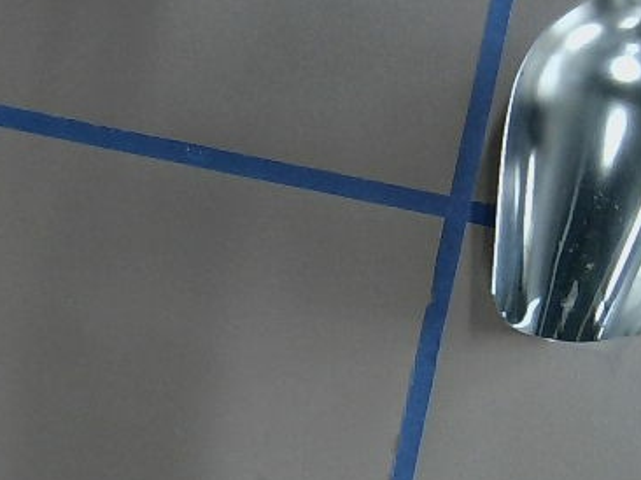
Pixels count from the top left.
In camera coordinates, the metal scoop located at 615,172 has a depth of 35.0 centimeters.
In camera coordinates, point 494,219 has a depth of 37.9 centimeters.
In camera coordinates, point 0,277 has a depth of 36.1 centimeters.
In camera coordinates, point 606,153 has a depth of 35.0 centimeters.
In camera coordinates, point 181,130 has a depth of 37.2 centimeters.
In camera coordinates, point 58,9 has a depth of 37.3 centimeters.
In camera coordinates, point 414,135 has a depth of 38.0 centimeters.
